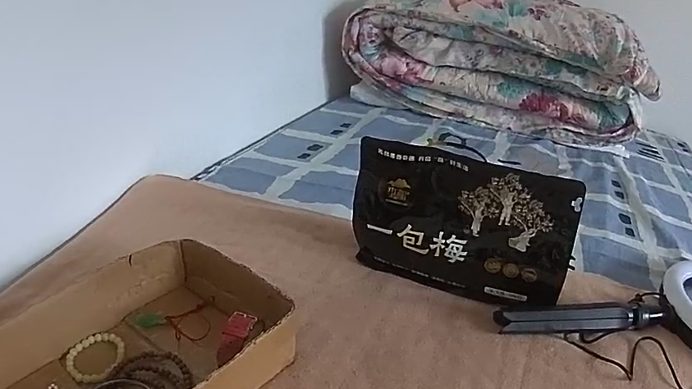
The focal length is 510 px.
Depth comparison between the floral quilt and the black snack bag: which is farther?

the floral quilt

